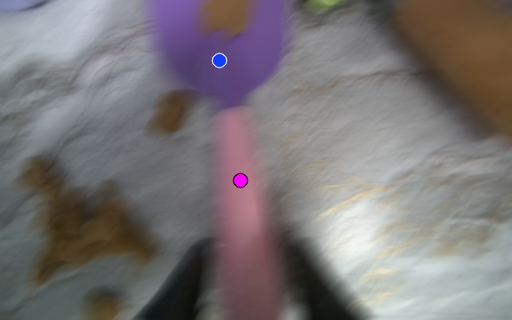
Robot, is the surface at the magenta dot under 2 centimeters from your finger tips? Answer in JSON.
{"estimate": false}
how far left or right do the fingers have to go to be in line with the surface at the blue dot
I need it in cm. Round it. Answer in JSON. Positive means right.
{"right_cm": -2}
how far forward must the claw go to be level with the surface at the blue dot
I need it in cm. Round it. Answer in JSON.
{"estimate_cm": 5}
